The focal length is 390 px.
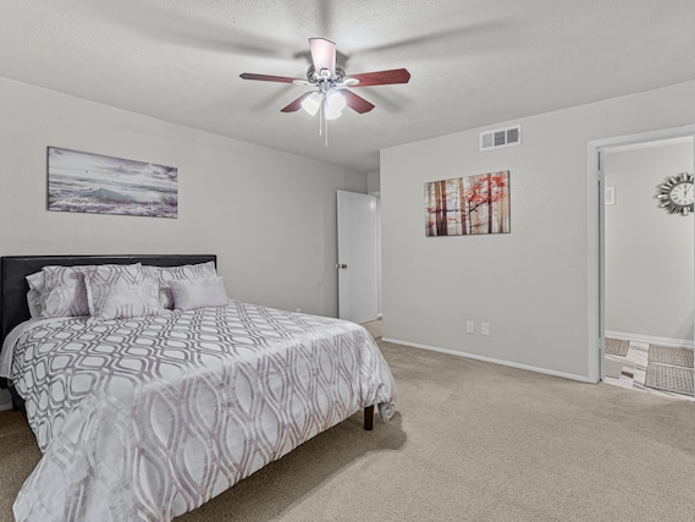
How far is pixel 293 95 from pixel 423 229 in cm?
215

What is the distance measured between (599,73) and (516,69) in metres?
0.64

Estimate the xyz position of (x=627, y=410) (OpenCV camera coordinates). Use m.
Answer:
(2.02, 1.08, 2.82)

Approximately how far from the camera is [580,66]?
8.84 ft

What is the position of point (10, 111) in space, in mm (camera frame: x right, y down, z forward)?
(-2493, -1101, 2822)

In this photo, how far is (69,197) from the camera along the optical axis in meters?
3.11

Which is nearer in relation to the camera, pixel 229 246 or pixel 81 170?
pixel 81 170

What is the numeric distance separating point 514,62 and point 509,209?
5.14ft

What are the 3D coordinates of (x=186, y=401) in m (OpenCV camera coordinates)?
(-0.65, 0.56, 1.54)

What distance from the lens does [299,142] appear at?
4.45 m

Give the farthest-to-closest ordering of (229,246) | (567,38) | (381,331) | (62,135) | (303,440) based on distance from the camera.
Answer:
(381,331) > (229,246) > (62,135) > (567,38) > (303,440)

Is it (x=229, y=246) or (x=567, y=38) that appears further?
(x=229, y=246)

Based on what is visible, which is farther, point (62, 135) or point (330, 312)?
point (330, 312)

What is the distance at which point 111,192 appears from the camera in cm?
334

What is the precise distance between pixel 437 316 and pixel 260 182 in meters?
2.59

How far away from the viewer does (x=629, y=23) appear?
2186 millimetres

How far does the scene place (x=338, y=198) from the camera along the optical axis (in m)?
5.52

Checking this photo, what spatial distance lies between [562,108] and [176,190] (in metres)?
3.69

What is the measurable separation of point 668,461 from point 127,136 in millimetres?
4533

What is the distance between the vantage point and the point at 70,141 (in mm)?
3108

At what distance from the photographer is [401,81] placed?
86.7 inches

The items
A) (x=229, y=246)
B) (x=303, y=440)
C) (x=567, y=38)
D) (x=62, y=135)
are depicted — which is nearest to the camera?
(x=303, y=440)

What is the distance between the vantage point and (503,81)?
2908 mm
